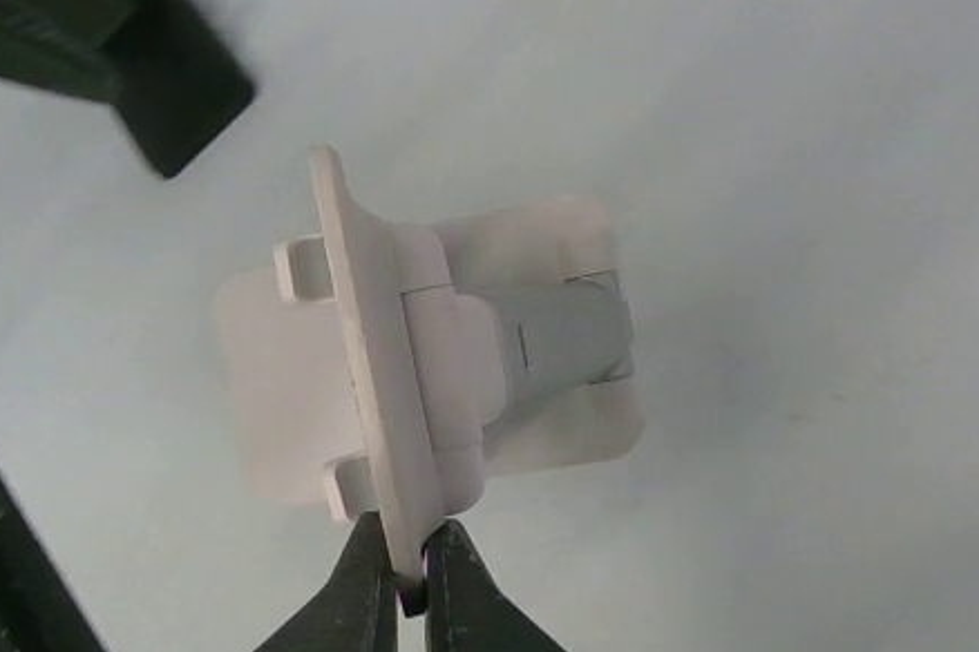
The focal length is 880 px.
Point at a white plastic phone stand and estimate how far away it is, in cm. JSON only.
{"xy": [410, 360], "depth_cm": 14.5}
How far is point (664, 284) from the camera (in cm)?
33.8
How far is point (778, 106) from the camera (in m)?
0.335
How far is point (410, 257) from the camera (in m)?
0.153
